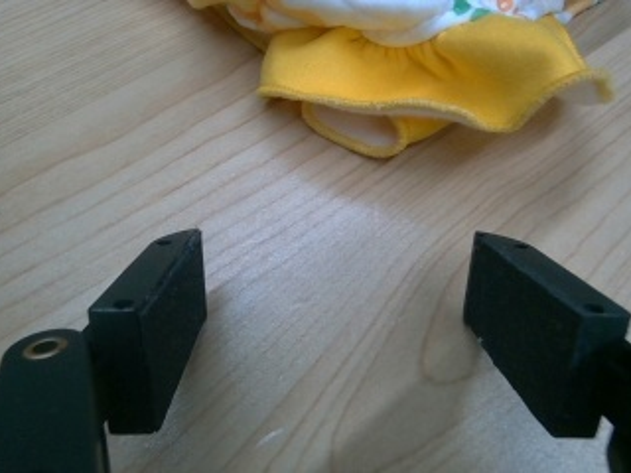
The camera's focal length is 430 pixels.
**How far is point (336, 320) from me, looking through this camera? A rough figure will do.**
About 4 in from the camera.

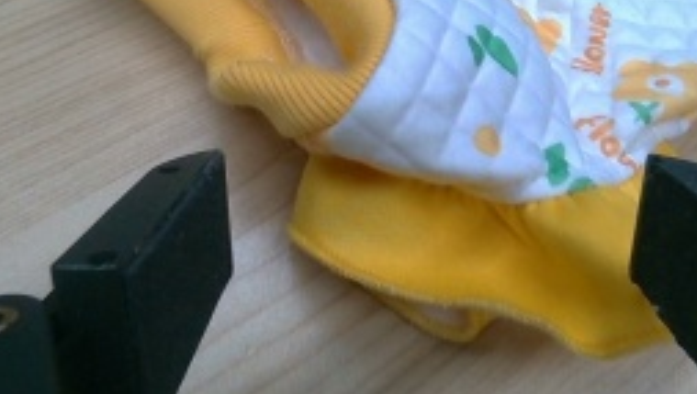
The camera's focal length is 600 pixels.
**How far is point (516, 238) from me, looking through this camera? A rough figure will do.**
About 5 in from the camera.

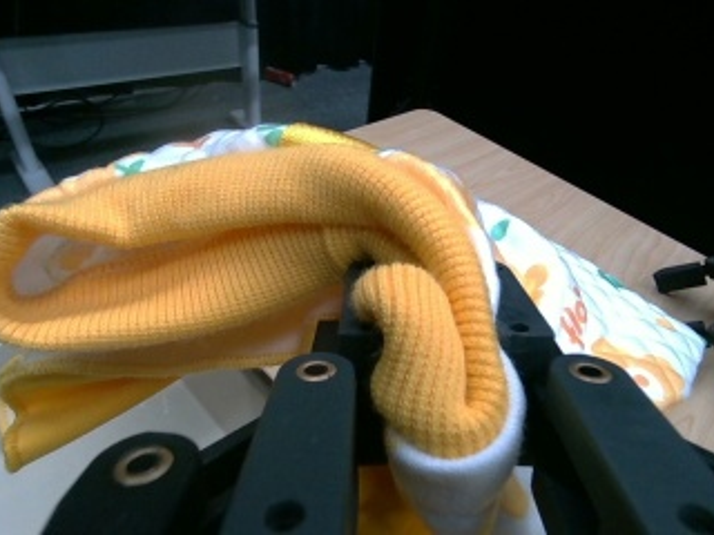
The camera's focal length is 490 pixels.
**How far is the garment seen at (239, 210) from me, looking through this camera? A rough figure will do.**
About 4 in from the camera.

